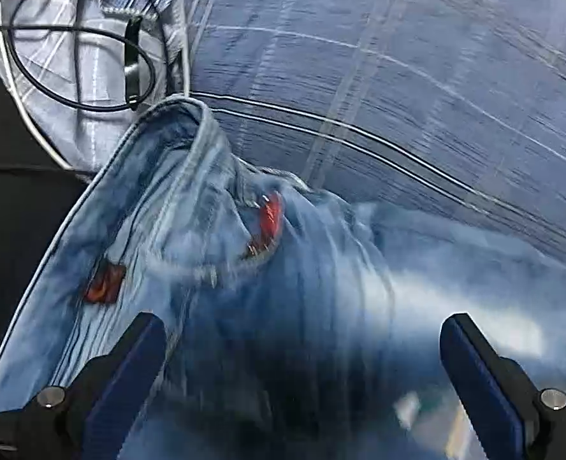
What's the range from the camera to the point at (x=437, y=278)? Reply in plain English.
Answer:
About 327 mm.
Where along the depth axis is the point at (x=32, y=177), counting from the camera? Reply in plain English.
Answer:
It's roughly 226 mm from the lens.
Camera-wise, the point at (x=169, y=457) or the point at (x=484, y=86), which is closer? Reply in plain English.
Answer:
the point at (x=169, y=457)
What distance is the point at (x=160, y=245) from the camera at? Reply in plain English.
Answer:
I'd say 258 mm.
